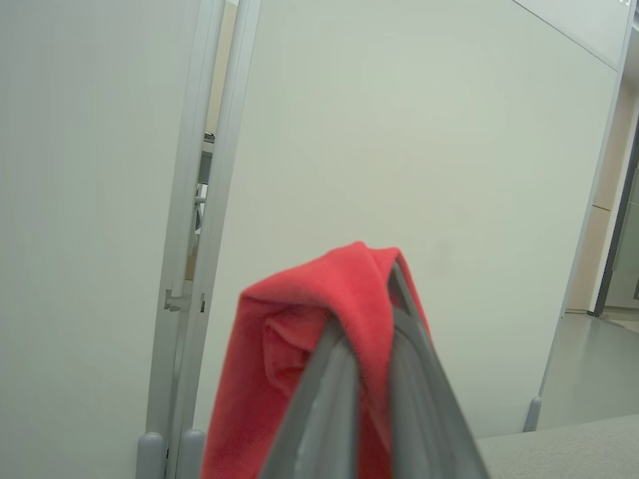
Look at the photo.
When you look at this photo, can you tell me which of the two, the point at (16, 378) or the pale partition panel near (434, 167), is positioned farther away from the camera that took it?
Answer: pale partition panel near (434, 167)
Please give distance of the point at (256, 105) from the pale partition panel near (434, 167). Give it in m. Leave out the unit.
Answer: 0.387
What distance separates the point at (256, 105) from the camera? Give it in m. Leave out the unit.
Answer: 0.580
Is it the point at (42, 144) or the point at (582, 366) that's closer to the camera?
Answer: point at (42, 144)
